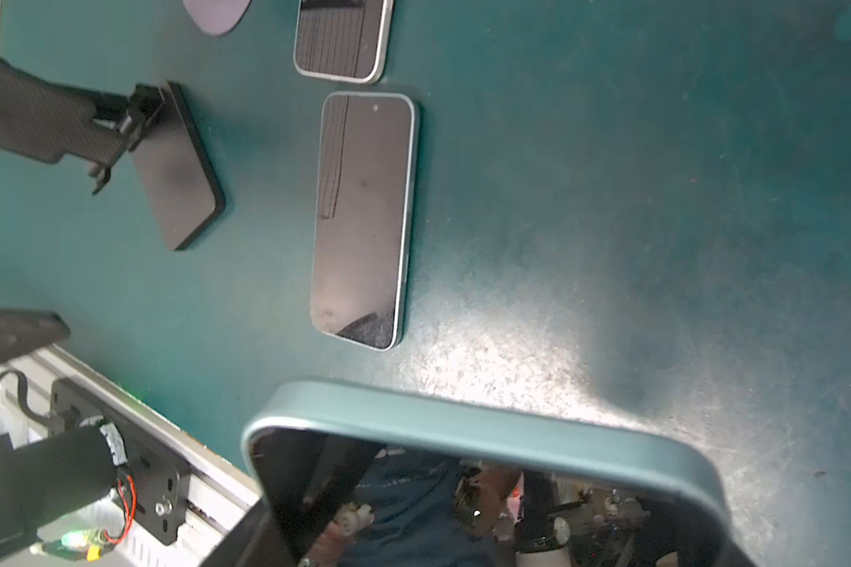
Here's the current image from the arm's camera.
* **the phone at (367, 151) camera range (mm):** 296
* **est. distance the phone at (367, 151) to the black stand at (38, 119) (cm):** 22.4
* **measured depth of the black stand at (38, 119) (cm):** 31.5
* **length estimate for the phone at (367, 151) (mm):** 147
